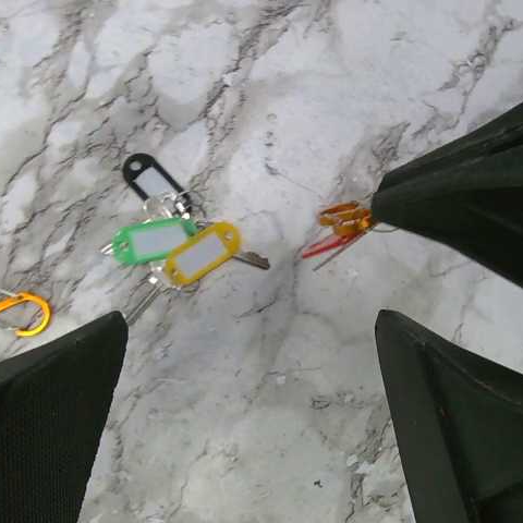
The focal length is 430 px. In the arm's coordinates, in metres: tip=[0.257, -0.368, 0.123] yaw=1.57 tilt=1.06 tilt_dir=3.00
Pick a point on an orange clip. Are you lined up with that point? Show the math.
Orange clip: pixel (14, 299)
Going straight down, the gripper lands at: (215, 328)
Gap right in the image: about -0.108 m
Gap up in the image: about 0.015 m
Image right, in the arm's axes = (cos(yaw), sin(yaw)) = (cos(1.57), sin(1.57)) = (0.001, 1.000)
Image up, in the arm's axes = (-sin(yaw), cos(yaw)) = (-1.000, 0.001)
Move = gap right * image right + gap up * image up = -0.108 * (0.001, 1.000) + 0.015 * (-1.000, 0.001) = (-0.015, -0.108) m
Target = tip + move = (0.257, -0.368) + (-0.015, -0.108) = (0.242, -0.476) m
Distance to move = sqrt((-0.015)^2 + (-0.108)^2) = 0.109 m
Lined up (within 0.02 m)? 0.109 >= 0.02, so no
